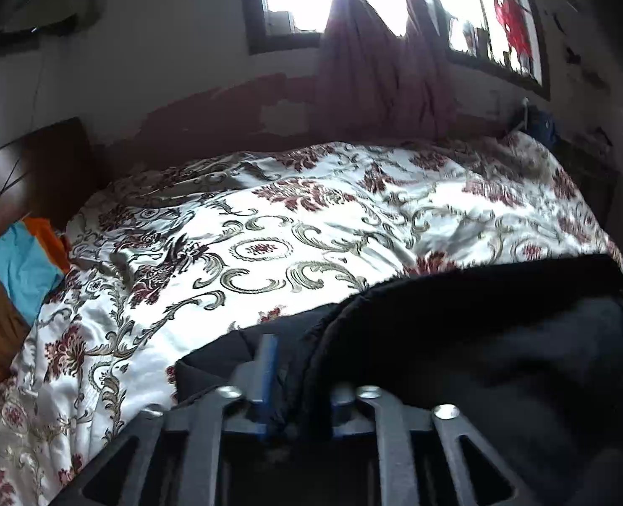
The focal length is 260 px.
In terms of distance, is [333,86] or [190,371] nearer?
[190,371]

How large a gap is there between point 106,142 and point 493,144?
191.5 centimetres

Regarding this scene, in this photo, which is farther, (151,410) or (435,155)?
(435,155)

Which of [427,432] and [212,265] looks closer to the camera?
[427,432]

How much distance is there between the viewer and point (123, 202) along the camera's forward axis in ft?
2.579

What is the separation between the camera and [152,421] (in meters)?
0.056

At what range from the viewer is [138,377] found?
0.175 meters

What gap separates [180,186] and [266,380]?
837mm

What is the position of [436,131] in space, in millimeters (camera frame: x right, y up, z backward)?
(584, 575, -1007)

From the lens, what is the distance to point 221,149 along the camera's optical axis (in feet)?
3.559

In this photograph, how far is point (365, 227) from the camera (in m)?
0.439

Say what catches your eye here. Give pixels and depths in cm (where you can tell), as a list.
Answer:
- wooden headboard [21,170]
- large black garment [490,342]
- flowered bedspread [284,220]: 41.7 cm

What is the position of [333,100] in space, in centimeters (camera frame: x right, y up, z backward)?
(10.3, 65.7, -96.5)

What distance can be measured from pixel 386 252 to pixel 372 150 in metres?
0.543

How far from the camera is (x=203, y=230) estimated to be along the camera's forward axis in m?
0.400

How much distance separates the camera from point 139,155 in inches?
40.58

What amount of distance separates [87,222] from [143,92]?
2.257ft

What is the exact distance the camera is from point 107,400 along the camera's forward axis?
155 mm
